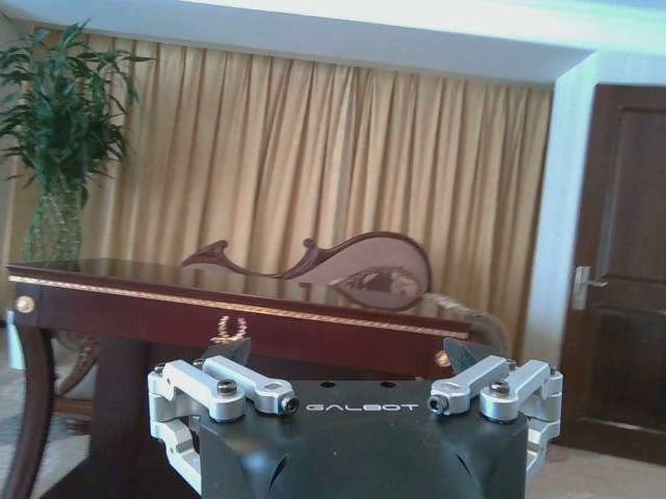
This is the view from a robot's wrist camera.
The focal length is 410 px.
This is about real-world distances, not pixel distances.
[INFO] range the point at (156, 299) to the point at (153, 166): 8.0 ft
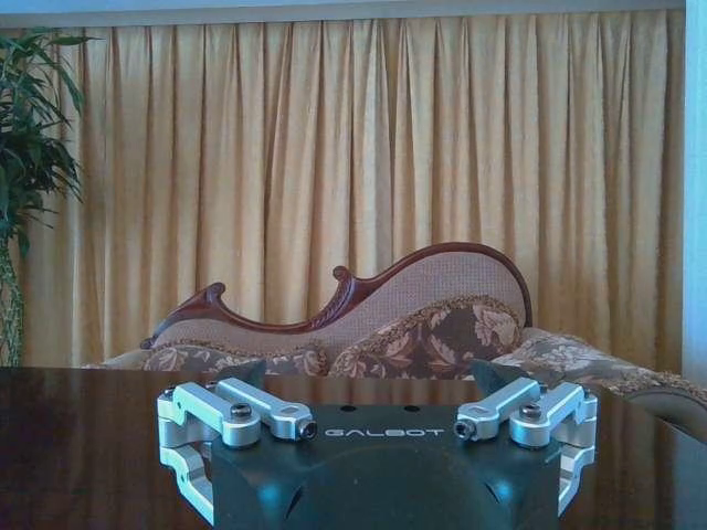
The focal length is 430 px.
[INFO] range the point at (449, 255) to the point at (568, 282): 3.2 ft
